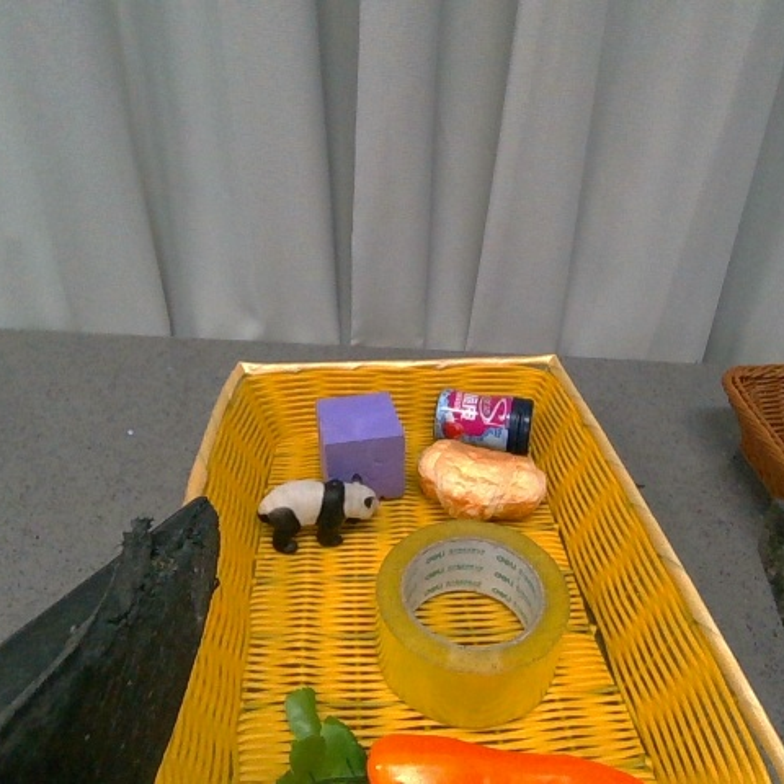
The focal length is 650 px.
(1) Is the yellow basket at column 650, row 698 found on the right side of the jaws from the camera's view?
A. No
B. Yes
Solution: B
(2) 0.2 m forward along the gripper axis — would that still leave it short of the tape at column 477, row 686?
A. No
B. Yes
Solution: A
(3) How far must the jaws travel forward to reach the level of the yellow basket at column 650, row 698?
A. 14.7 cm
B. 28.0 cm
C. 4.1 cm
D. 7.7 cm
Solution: A
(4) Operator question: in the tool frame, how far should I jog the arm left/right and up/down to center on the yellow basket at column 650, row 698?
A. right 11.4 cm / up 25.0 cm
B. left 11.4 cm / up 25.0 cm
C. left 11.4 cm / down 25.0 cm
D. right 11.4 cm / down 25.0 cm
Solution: D
